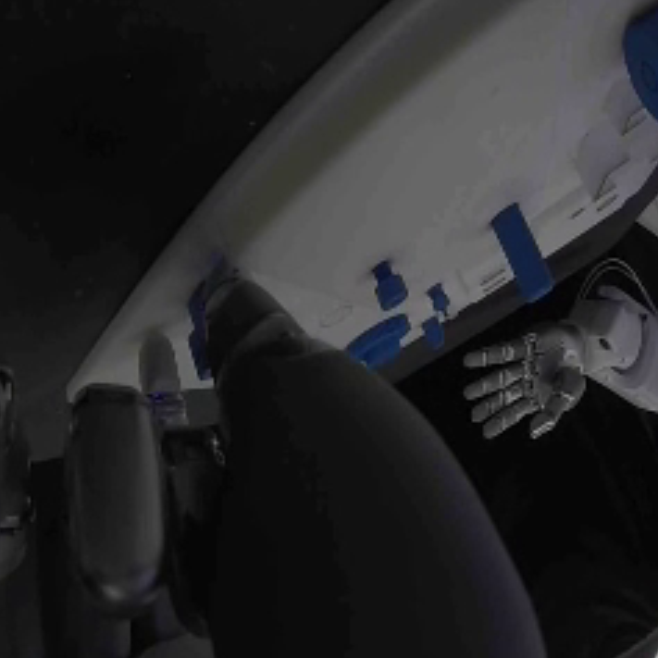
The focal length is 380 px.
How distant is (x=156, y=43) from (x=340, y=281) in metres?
0.107

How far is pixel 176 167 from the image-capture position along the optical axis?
94 mm

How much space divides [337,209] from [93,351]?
11.0 centimetres

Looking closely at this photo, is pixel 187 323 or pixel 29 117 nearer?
pixel 29 117

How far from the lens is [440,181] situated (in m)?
0.129

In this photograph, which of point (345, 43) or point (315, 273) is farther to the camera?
point (315, 273)

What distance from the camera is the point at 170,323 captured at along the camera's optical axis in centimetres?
14.8

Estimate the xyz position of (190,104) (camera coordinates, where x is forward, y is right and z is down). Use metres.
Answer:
(0.081, -0.031, -0.045)

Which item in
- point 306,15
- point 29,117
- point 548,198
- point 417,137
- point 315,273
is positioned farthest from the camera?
point 548,198

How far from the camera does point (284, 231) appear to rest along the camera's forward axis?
10.8 cm

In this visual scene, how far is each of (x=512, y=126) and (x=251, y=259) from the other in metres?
0.097

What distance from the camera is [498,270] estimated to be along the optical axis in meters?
0.319

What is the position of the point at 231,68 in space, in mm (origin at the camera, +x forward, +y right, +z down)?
(80, -20, -51)

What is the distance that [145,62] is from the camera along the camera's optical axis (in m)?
0.066

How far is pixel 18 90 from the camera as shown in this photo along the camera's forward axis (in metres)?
0.051

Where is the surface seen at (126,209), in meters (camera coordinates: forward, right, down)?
(0.094, -0.055, -0.029)

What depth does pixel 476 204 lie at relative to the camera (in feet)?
0.530

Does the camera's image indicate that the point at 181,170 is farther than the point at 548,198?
No

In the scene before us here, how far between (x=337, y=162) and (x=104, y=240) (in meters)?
0.069

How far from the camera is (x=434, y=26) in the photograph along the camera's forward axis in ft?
0.264

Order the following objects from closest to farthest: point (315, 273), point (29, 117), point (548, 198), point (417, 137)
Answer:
1. point (29, 117)
2. point (417, 137)
3. point (315, 273)
4. point (548, 198)

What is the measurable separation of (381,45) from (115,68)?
62 millimetres

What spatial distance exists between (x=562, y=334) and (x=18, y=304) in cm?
63.2
